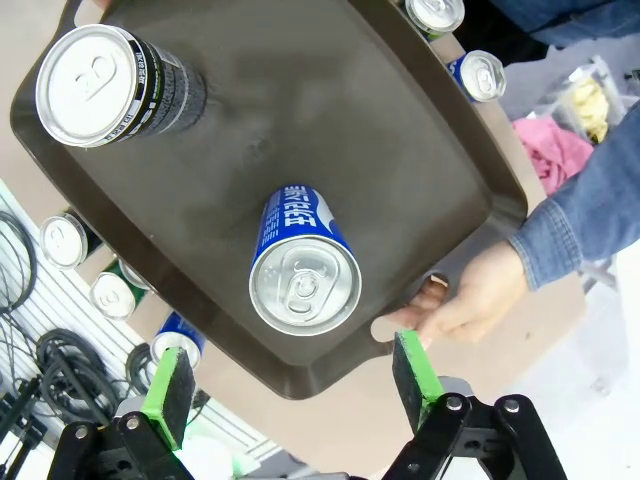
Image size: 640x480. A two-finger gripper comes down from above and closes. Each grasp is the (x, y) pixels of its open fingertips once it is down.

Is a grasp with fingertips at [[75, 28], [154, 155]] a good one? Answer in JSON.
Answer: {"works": true}

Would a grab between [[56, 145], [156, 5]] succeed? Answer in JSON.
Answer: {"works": true}

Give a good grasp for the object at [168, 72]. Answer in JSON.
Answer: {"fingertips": [[103, 162], [128, 12]]}

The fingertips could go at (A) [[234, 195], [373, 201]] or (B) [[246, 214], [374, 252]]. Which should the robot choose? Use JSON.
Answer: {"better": "B", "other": "slips"}

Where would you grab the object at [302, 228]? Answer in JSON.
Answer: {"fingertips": [[233, 275], [369, 257]]}

